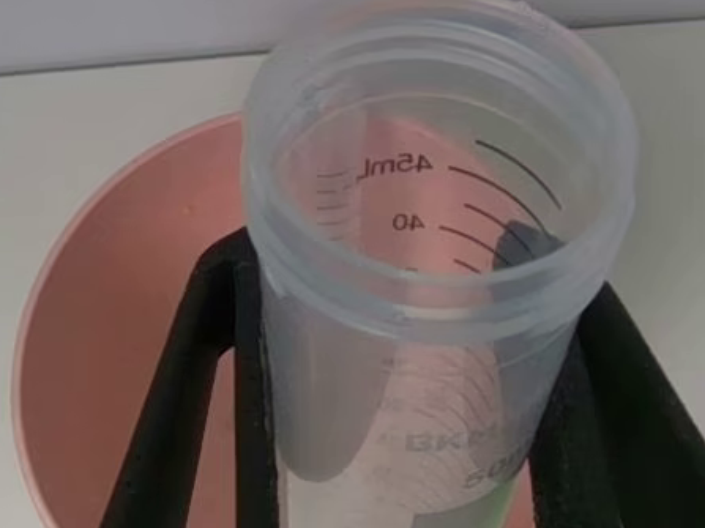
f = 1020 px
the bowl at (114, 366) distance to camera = 0.300 m
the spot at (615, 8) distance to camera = 0.365 m
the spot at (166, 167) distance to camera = 0.287 m
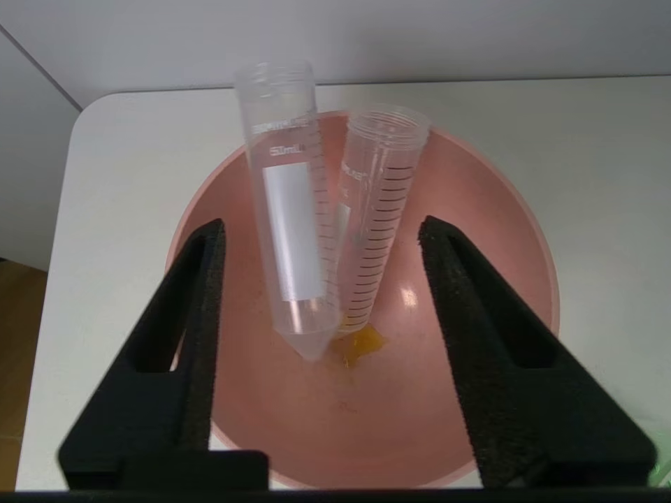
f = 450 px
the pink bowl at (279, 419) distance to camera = 0.199 m
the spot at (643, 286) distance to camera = 0.254 m
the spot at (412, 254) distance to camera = 0.235 m
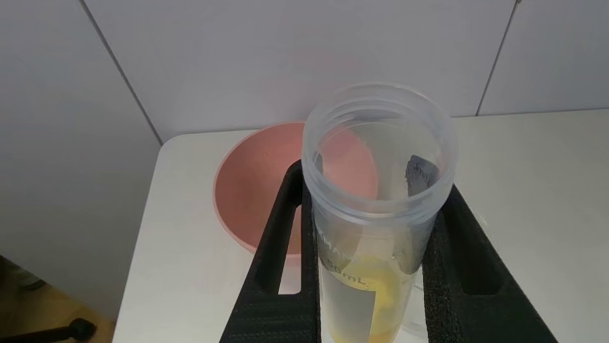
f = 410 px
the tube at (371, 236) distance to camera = 0.094 m
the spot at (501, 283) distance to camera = 0.075 m
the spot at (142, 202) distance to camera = 0.639 m
